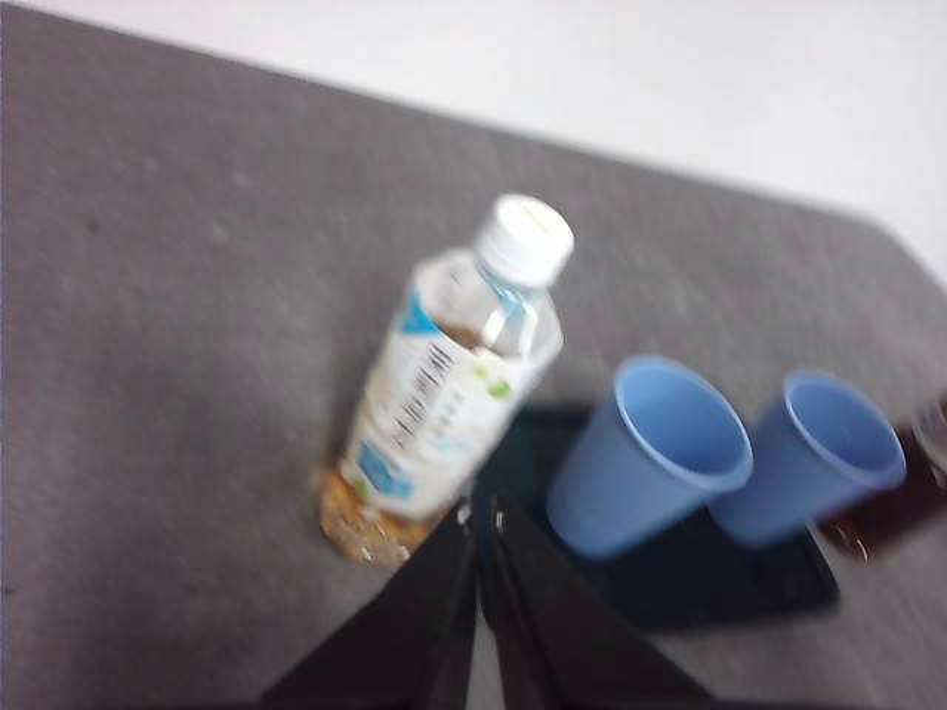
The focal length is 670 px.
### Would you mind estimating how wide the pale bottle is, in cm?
6.5 centimetres

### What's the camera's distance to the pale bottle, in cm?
26.4 centimetres

